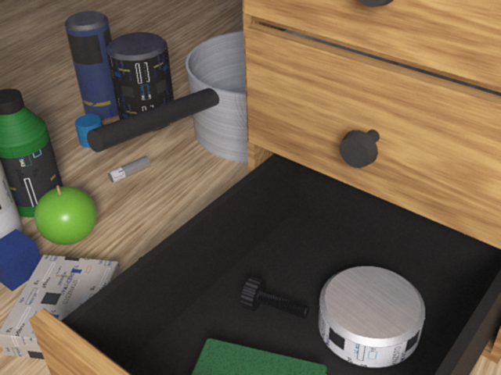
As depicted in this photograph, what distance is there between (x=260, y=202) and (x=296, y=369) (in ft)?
0.563

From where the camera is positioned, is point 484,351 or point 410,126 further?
point 484,351

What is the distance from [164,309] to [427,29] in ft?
0.988

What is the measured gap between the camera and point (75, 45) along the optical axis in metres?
0.731

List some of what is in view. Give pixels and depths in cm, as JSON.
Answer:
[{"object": "can", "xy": [92, 62], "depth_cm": 74.2}]

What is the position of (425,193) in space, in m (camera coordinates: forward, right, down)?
(0.432, 0.126, 0.004)

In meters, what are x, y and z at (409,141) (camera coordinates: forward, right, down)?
(0.418, 0.111, -0.032)

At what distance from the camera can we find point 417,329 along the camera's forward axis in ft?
1.535

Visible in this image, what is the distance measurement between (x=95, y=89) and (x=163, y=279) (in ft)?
1.209

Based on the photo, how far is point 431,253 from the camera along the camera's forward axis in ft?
1.811

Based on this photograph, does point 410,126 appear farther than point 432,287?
No

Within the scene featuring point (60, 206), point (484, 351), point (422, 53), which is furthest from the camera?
point (60, 206)

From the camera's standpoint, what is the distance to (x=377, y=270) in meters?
0.513

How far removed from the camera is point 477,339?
1.378 ft

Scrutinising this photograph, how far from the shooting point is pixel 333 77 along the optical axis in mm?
431

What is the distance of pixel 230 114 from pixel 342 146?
0.906 feet

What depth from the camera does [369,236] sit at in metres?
0.592

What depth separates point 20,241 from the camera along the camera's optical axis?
22.34 inches
